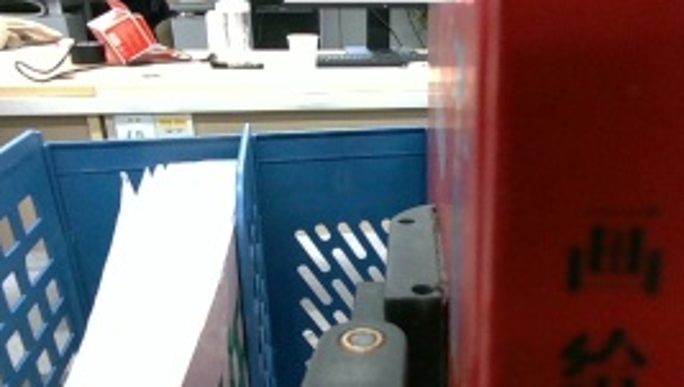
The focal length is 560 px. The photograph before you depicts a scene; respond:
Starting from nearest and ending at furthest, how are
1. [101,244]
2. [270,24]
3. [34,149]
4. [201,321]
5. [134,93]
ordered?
[201,321], [34,149], [101,244], [134,93], [270,24]

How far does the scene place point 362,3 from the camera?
1.656 m

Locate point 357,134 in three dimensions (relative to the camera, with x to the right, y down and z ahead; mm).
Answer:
(8, -27, 257)

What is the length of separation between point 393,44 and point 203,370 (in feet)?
5.766

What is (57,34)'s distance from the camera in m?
1.658

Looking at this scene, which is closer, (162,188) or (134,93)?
(162,188)

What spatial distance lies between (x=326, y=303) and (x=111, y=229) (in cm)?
10.5

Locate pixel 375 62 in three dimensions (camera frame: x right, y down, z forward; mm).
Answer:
(100, -367, 1576)

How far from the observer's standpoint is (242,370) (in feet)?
0.550

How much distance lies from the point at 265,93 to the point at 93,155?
1116 millimetres

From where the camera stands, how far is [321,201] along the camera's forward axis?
267mm

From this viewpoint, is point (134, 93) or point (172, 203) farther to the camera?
point (134, 93)

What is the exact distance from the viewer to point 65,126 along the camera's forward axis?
53.05 inches

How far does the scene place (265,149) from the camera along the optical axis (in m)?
0.255

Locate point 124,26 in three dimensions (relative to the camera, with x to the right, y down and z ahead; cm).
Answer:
(-56.3, -43.7, 156.4)

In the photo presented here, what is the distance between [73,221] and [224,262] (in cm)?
13.2

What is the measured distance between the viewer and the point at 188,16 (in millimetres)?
3719

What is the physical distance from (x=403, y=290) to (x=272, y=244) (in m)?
0.193

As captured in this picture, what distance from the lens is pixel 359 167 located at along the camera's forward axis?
0.862 ft

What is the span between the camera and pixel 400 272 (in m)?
0.092

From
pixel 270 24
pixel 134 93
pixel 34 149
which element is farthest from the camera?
pixel 270 24

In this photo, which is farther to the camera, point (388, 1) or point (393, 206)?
point (388, 1)

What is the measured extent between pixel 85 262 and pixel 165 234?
0.112m
